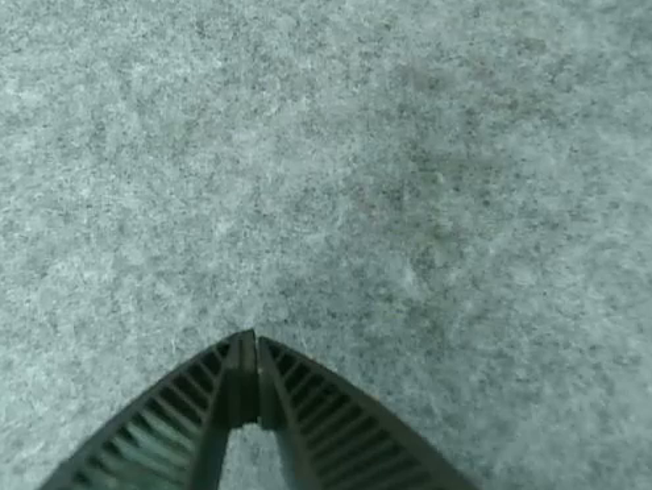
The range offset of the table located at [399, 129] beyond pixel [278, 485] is 2.9cm.
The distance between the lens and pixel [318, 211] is 16.9cm.
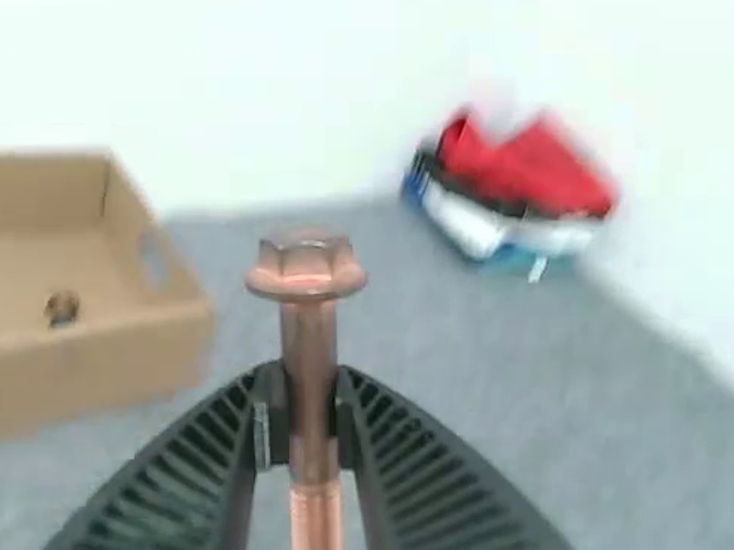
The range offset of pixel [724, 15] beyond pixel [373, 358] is 9.0cm.
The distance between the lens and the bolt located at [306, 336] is 11.2cm.
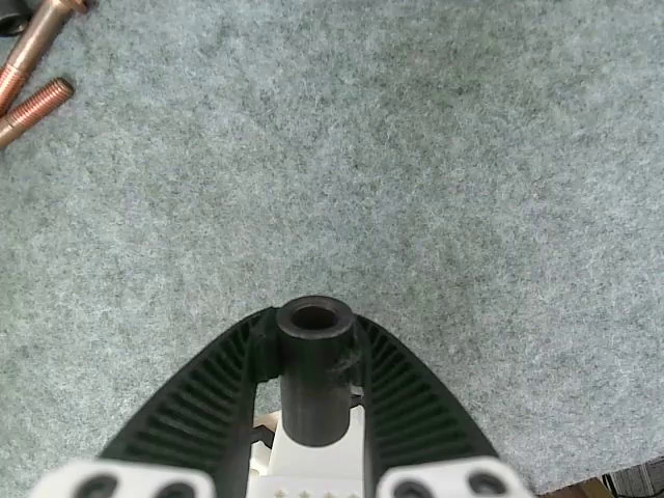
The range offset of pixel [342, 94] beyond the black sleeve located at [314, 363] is 9.7cm.
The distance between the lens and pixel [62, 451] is 25.0cm.
